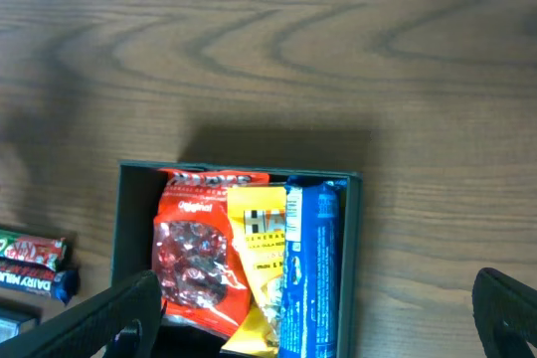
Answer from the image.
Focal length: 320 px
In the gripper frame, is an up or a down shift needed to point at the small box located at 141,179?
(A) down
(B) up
A
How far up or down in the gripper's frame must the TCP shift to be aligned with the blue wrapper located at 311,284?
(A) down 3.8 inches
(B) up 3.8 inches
A
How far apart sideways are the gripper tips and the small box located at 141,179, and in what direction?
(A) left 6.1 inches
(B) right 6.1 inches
A
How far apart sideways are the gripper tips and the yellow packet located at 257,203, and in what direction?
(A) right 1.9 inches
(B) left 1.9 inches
B
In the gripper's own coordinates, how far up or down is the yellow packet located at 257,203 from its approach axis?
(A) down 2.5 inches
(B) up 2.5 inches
A
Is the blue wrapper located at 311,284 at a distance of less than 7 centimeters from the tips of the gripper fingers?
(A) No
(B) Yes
A
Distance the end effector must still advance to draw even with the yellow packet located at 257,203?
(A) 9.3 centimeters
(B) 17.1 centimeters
B
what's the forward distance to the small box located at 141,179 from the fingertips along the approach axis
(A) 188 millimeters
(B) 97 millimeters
A
